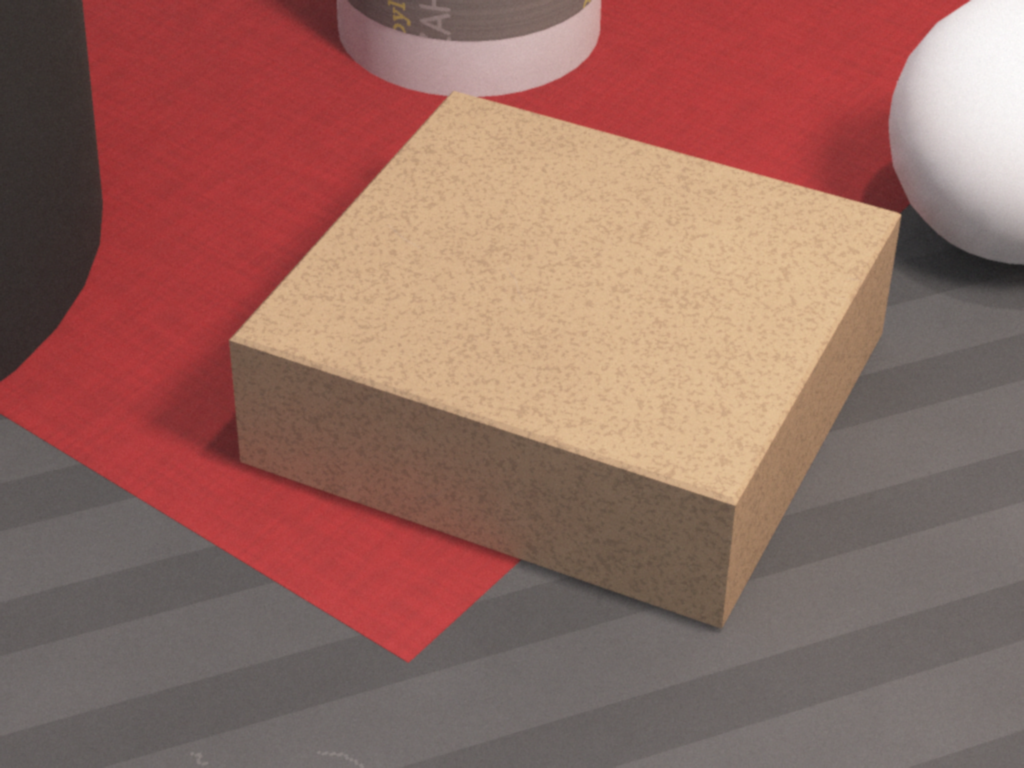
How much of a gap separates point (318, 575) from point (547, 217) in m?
0.083

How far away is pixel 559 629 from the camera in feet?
1.254

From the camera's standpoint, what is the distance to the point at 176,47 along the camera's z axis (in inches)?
20.56

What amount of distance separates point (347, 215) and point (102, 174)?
0.087 m

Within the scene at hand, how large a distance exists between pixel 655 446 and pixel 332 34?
0.195m

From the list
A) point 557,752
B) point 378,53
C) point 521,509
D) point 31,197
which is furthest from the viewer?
point 378,53

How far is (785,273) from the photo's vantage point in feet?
1.338

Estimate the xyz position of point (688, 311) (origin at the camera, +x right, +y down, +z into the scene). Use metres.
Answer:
(0.032, -0.013, 0.399)

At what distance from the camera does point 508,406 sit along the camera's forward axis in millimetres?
379

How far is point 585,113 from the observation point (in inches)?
19.81

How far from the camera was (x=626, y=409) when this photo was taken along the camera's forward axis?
0.379 m

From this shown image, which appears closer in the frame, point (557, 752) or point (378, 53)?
point (557, 752)

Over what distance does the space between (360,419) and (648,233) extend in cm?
6.9

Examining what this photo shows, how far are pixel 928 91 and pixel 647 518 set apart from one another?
0.390ft

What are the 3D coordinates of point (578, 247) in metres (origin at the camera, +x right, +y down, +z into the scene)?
(0.013, -0.026, 0.413)

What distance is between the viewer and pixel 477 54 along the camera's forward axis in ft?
1.641

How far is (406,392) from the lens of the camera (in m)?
0.381

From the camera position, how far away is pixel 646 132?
0.498 m

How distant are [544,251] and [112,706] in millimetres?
117

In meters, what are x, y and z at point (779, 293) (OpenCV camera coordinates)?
(0.049, -0.017, 0.403)

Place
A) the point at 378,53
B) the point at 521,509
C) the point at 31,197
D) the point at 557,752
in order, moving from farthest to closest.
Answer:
the point at 378,53 → the point at 31,197 → the point at 521,509 → the point at 557,752

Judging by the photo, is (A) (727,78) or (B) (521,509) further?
(A) (727,78)
